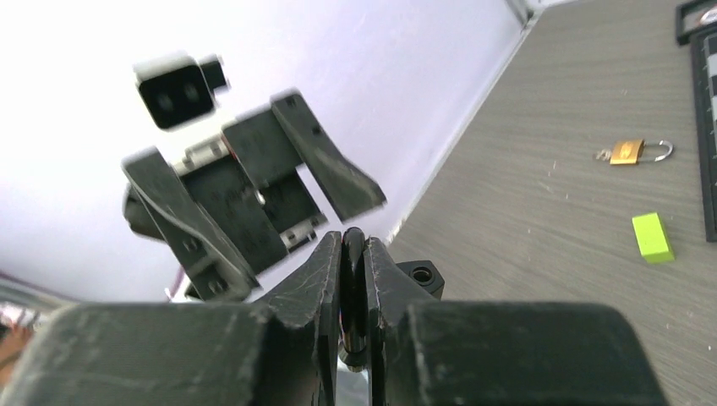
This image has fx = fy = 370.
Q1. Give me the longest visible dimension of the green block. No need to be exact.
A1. about 5cm

